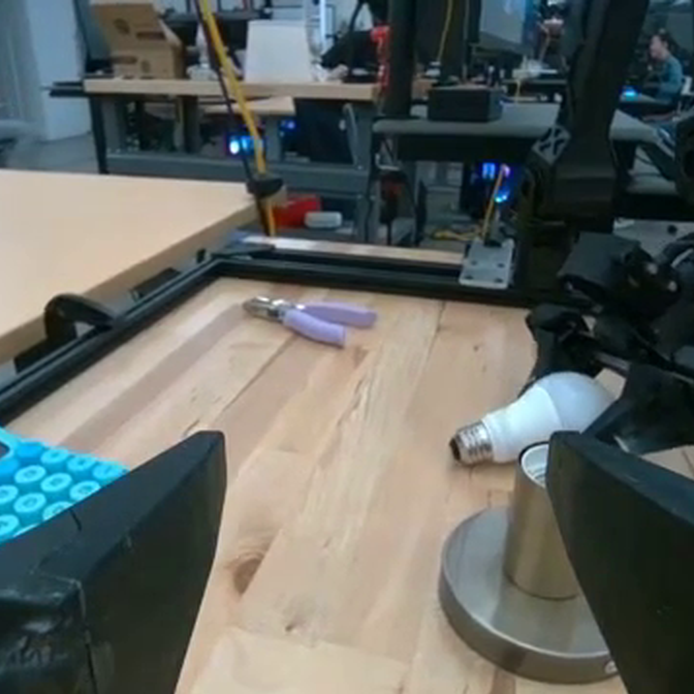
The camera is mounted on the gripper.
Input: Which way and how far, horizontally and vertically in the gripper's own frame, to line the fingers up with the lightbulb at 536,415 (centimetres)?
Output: Right: 12 centimetres and down: 12 centimetres.
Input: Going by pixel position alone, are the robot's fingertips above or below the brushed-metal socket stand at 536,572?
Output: Above.
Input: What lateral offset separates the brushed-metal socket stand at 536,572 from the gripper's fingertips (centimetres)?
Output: Right: 8 centimetres.
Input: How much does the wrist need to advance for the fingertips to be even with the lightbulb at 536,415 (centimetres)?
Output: 27 centimetres.
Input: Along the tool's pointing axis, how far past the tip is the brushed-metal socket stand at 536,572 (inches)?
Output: 5 inches.
